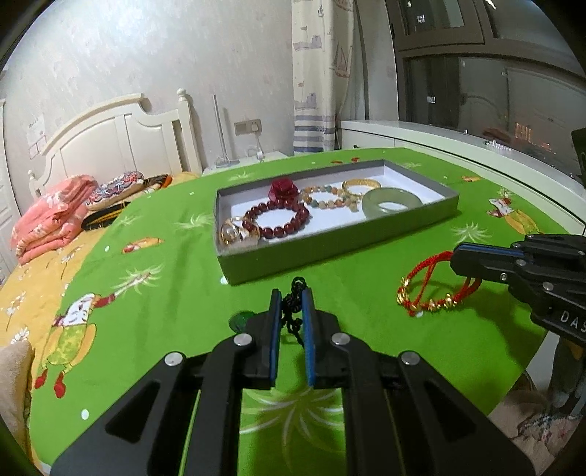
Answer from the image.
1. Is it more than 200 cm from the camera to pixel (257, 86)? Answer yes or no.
no
